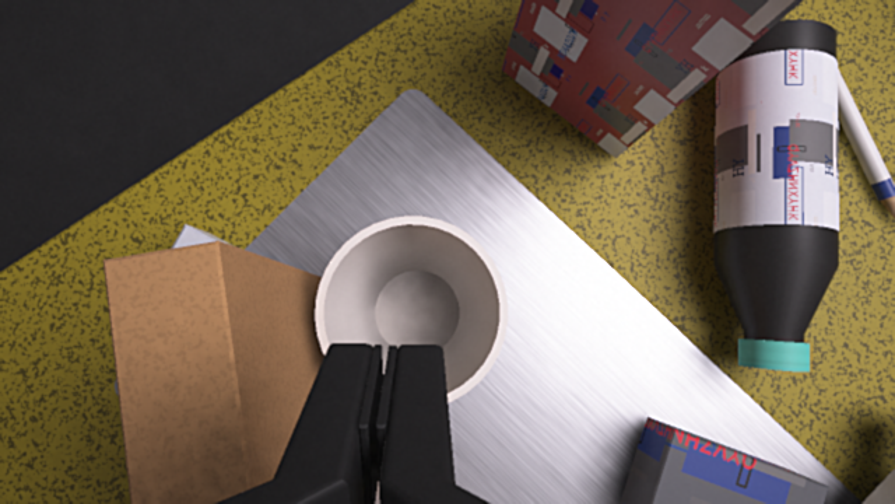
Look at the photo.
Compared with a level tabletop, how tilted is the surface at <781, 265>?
32 deg
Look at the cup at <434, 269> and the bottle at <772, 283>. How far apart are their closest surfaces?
122 millimeters
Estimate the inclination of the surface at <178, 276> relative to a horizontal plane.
0 deg
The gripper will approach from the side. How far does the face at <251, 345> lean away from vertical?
0 deg
